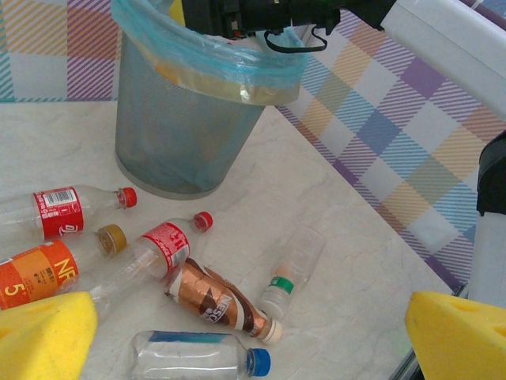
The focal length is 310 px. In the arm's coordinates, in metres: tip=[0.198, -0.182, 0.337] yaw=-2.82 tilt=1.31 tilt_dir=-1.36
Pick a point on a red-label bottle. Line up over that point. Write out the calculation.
Red-label bottle: pixel (60, 213)
Spot straight below the gripper: below the picture
Offset right in the picture ≈ -0.143 m
Offset up in the picture ≈ 0.218 m
Picture right, in the arm's axes = (cos(yaw), sin(yaw)) = (cos(-2.82), sin(-2.82)) = (-0.949, -0.316)
Picture up, in the arm's axes = (-sin(yaw), cos(yaw)) = (0.316, -0.949)
Move = offset right · picture right + offset up · picture up = -0.143 · (-0.949, -0.316) + 0.218 · (0.316, -0.949) = (0.205, -0.162) m
Target = tip + move = (0.198, -0.182) + (0.205, -0.162) = (0.403, -0.344) m
Length of the move = √(0.205² + (-0.162)²) = 0.261 m
Lined up already (within 0.02 m)? 0.261 ≥ 0.02, so no
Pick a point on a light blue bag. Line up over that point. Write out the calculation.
Light blue bag: pixel (198, 55)
Spot straight below the gripper: below the picture
Offset right in the picture ≈ -0.041 m
Offset up in the picture ≈ 0.305 m
Picture right, in the arm's axes = (cos(yaw), sin(yaw)) = (cos(-2.82), sin(-2.82)) = (-0.949, -0.316)
Picture up, in the arm's axes = (-sin(yaw), cos(yaw)) = (0.316, -0.949)
Move = offset right · picture right + offset up · picture up = -0.041 · (-0.949, -0.316) + 0.305 · (0.316, -0.949) = (0.135, -0.276) m
Target = tip + move = (0.198, -0.182) + (0.135, -0.276) = (0.333, -0.458) m
Length of the move = √(0.135² + (-0.276)²) = 0.307 m
Lined up already (within 0.02 m)? 0.307 ≥ 0.02, so no
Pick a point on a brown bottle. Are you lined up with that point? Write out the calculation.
Brown bottle: pixel (217, 305)
Spot straight below the gripper: below the picture
Offset right in the picture ≈ 0.068 m
Offset up in the picture ≈ 0.145 m
Picture right, in the arm's axes = (cos(yaw), sin(yaw)) = (cos(-2.82), sin(-2.82)) = (-0.949, -0.316)
Picture up, in the arm's axes = (-sin(yaw), cos(yaw)) = (0.316, -0.949)
Move = offset right · picture right + offset up · picture up = 0.068 · (-0.949, -0.316) + 0.145 · (0.316, -0.949) = (-0.019, -0.159) m
Target = tip + move = (0.198, -0.182) + (-0.019, -0.159) = (0.179, -0.341) m
Length of the move = √((-0.019)² + (-0.159)²) = 0.160 m
Lined up (within 0.02 m)? 0.160 ≥ 0.02, so no
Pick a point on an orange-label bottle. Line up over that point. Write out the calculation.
Orange-label bottle: pixel (39, 273)
Spot straight below the gripper: below the picture
Offset right in the picture ≈ -0.130 m
Offset up in the picture ≈ 0.137 m
Picture right, in the arm's axes = (cos(yaw), sin(yaw)) = (cos(-2.82), sin(-2.82)) = (-0.949, -0.316)
Picture up, in the arm's axes = (-sin(yaw), cos(yaw)) = (0.316, -0.949)
Move = offset right · picture right + offset up · picture up = -0.130 · (-0.949, -0.316) + 0.137 · (0.316, -0.949) = (0.167, -0.089) m
Target = tip + move = (0.198, -0.182) + (0.167, -0.089) = (0.365, -0.271) m
Length of the move = √(0.167² + (-0.089)²) = 0.189 m
Lined up already (within 0.02 m)? 0.189 ≥ 0.02, so no
